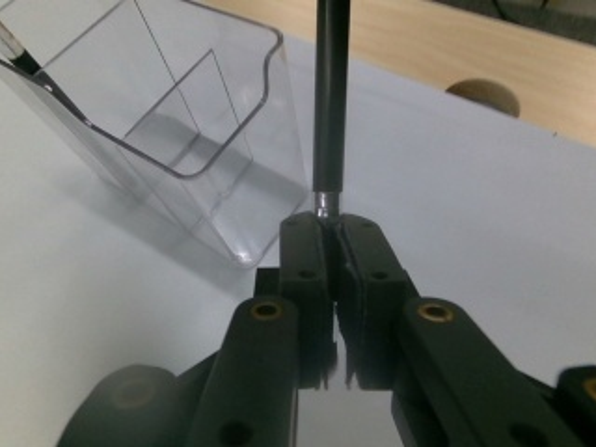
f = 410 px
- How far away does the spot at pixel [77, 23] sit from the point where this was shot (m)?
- 0.192 m
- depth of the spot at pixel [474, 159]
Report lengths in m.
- 0.222 m
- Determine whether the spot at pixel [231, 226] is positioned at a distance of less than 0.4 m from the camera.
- yes
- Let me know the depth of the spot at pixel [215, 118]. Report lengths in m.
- 0.195 m
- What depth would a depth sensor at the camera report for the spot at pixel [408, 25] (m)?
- 0.310 m
